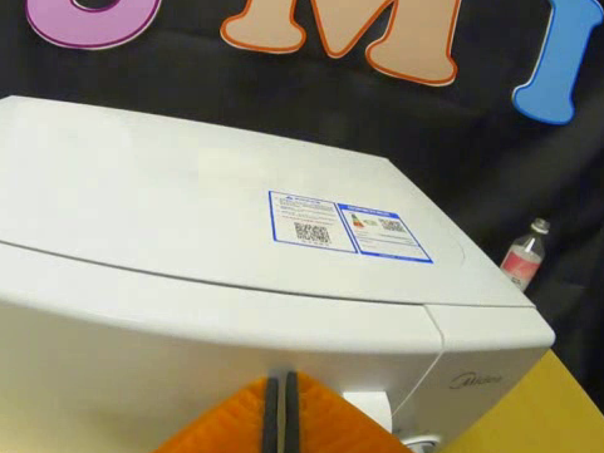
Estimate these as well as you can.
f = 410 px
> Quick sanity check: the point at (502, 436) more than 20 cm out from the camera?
yes
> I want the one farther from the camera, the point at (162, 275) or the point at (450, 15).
point at (450, 15)
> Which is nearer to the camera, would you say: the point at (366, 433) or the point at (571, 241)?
point at (366, 433)
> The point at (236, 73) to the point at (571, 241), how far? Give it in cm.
72
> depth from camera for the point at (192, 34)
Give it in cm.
48
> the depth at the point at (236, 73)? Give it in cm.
52
